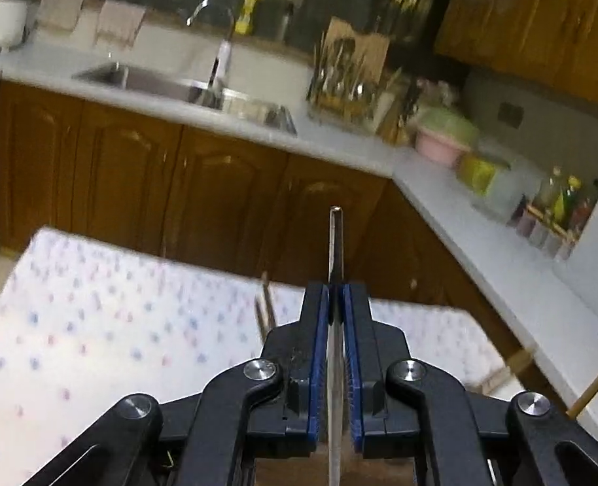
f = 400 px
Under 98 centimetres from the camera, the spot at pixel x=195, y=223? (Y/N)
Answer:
N.
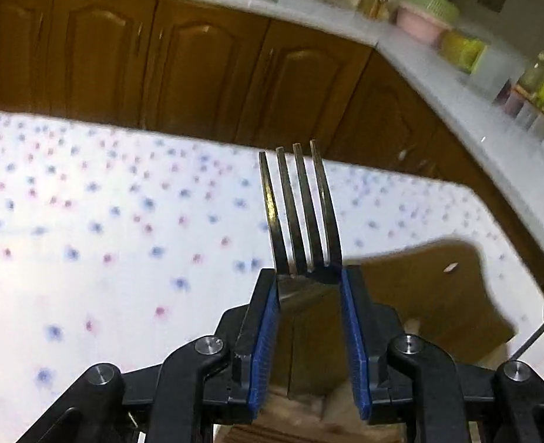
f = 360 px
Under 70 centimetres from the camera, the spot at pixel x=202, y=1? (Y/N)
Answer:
N.
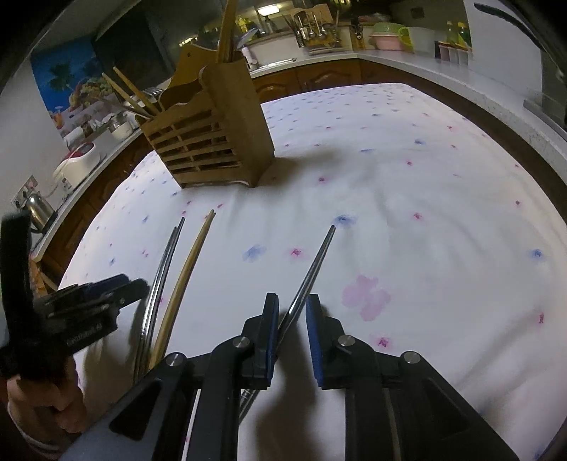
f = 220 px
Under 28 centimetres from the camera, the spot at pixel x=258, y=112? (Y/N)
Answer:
Y.
